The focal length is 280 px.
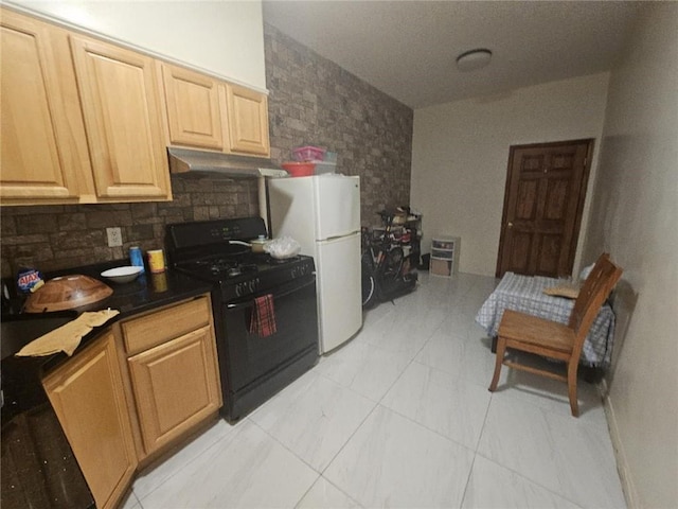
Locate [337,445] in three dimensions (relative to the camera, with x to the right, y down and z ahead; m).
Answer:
(-0.01, 1.07, 1.57)

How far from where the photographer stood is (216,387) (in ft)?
5.49

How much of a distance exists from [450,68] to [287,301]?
3.31m

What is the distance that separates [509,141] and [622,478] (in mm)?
4114

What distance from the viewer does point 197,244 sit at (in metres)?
2.04

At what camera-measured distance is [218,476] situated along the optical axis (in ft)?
4.65

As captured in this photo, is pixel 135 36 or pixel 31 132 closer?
pixel 31 132

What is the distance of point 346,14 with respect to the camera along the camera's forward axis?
2.32m

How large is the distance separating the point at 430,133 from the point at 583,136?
2.04 metres

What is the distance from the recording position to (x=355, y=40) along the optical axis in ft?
8.89

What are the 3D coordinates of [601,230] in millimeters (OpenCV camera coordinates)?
(2604, -237, 2791)

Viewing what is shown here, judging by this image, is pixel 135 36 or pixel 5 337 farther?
pixel 135 36

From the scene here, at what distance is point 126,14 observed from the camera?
1.41 metres

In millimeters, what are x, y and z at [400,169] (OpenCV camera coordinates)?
(1051, -1446, 4766)

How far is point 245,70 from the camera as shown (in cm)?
195

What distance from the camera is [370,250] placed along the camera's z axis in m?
3.29

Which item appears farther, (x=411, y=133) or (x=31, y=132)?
(x=411, y=133)

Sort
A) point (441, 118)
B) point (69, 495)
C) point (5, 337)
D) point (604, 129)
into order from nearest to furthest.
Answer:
point (69, 495) → point (5, 337) → point (604, 129) → point (441, 118)

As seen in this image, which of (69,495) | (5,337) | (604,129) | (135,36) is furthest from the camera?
(604,129)

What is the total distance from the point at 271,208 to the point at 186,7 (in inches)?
52.5

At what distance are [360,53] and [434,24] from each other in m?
0.80

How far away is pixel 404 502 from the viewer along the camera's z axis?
128 cm

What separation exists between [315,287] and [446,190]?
3606 millimetres
